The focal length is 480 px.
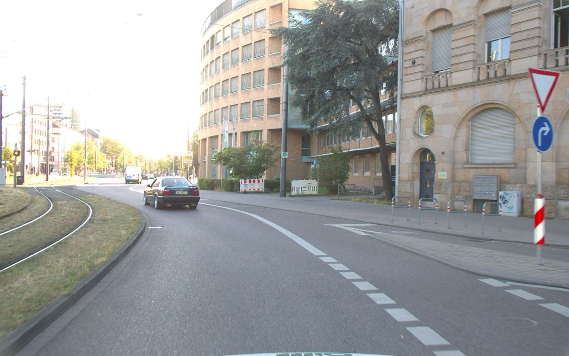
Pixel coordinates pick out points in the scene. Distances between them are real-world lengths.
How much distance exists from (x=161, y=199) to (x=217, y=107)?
47418mm

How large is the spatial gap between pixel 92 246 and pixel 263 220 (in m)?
7.14

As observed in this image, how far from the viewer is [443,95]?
74.5 feet

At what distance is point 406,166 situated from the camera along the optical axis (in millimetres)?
24590

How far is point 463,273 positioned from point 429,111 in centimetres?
1958

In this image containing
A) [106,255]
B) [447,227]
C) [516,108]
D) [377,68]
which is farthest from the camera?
[377,68]

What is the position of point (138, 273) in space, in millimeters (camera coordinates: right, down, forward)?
(-2328, 1448, 7401)

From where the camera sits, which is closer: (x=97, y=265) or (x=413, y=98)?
(x=97, y=265)

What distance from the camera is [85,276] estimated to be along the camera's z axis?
21.7 ft

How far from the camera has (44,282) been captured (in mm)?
6267

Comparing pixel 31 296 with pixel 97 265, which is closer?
pixel 31 296

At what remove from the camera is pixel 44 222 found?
13.7 metres

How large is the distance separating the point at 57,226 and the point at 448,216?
13.7m

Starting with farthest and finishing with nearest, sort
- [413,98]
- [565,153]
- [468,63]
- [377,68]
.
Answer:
[377,68] → [413,98] → [468,63] → [565,153]

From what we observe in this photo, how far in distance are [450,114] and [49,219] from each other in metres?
17.2

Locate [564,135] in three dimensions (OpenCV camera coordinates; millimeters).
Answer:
(10484, -1445, 18182)

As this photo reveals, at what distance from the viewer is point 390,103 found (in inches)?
1182

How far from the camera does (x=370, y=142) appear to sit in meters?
41.1

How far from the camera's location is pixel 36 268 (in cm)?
727

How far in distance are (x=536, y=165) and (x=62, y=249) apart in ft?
56.5

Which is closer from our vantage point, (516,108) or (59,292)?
(59,292)

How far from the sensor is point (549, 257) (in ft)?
29.1

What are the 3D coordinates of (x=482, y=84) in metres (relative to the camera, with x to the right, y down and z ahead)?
(8.48, -3.80, 20.95)
